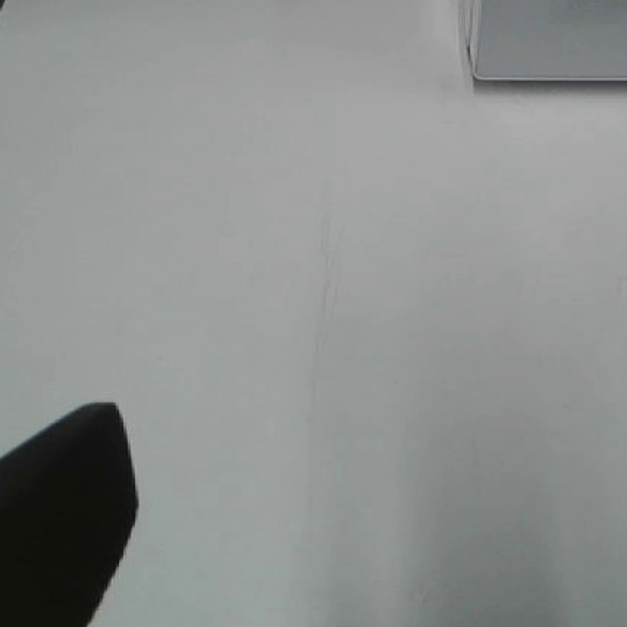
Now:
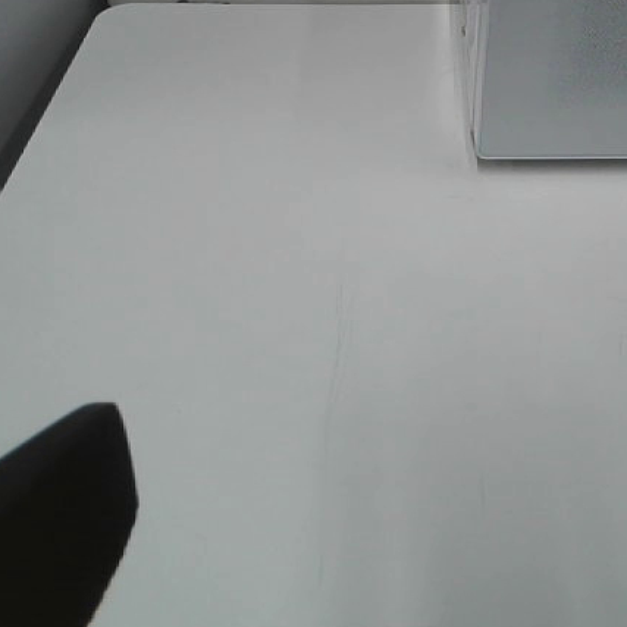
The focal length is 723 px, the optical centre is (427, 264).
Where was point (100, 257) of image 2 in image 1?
[68, 189]
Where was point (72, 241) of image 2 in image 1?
[36, 170]
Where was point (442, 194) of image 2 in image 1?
[435, 119]
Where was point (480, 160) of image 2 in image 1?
[477, 81]
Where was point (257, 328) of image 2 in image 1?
[240, 269]
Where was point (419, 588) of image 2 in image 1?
[411, 544]
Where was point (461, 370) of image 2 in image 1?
[455, 316]
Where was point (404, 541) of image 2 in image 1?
[396, 496]
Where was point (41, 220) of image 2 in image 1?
[2, 146]
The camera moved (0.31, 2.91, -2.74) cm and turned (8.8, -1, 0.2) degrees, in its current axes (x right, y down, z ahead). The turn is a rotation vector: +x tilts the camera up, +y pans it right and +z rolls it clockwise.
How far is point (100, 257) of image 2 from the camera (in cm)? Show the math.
In image 1: (68, 189)
Lens distortion: small
With the camera's turn undone = (68, 189) rotated by (-8.8, 1, -0.2) degrees = (85, 302)
Parallax in y = 302 - 257 = 45 px
Pixels from centre = 302 - 264 = 38 px
Depth = (focal length * move down - pixels from centre * move ahead) / parallax = (723 * 2.91 - 38 * (-2.74)) / 45 = (2103.93 - (-104.12)) / 45 = 2208.05 / 45 = 49.1 cm
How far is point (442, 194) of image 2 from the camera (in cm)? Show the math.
In image 1: (435, 119)
Lens distortion: small
With the camera's turn undone = (435, 119) rotated by (-8.8, 1, -0.2) degrees = (447, 232)
Parallax in y = 232 - 194 = 38 px
Pixels from centre = 232 - 264 = -32 px
Depth = (focal length * move down - pixels from centre * move ahead) / parallax = (723 * 2.91 - (-32) * (-2.74)) / 38 = (2103.93 - 87.68) / 38 = 2016.25 / 38 = 53.1 cm
